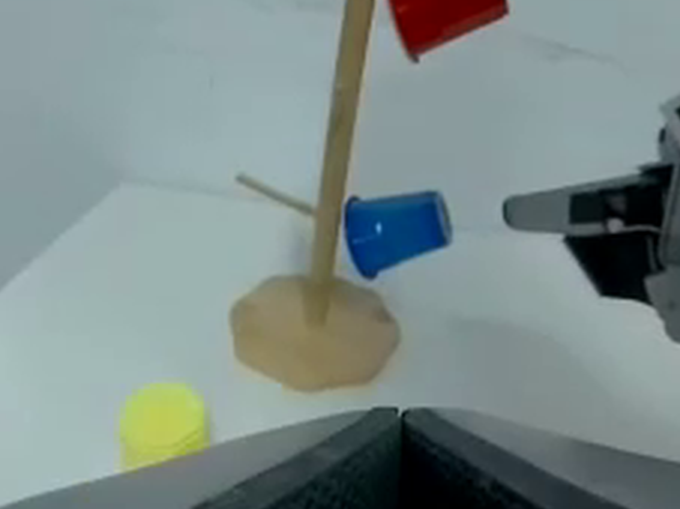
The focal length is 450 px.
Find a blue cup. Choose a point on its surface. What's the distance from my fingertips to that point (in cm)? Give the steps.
Where the fingertips would meet: pixel (417, 398), depth ≈ 11.0 cm
Blue cup: pixel (387, 232), depth ≈ 35.7 cm
Forward = object depth − fingertip depth = 35.7 − 11.0 = 24.7 cm
Right of the fingertips ≈ -0.7 cm
Down from the fingertips ≈ -2.0 cm
Straight-line distance = √(forward² + right² + down²) = √(24.7² + (-0.7)² + (-2.0)²) = 24.8 cm
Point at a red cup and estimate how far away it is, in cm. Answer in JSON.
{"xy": [441, 1], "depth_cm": 28.7}
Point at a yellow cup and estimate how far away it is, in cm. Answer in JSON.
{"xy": [160, 423], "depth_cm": 21.6}
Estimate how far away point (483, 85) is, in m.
0.601
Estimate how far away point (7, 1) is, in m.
0.519
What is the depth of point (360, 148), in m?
0.628
